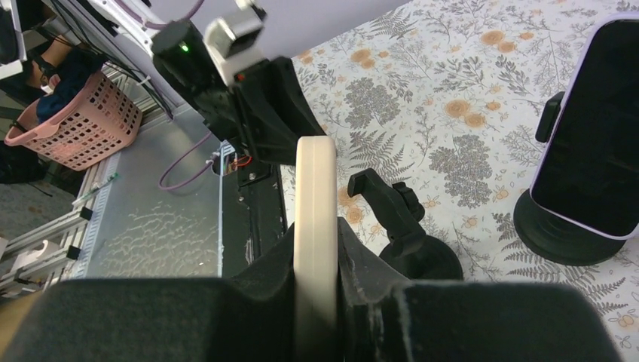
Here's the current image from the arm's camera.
Point (236, 207) sits 62.0 centimeters from the camera.
From the lens, point (94, 47) is about 76.7 centimeters away.
The estimated distance from point (576, 230) to point (35, 62) is 114.1 centimeters.
The camera is separated from point (334, 41) by 80.2 centimeters.
Point (120, 323) appears at a camera distance of 3.2 centimeters.
Between point (496, 176) and point (576, 230), the object deeper in the scene is point (496, 176).
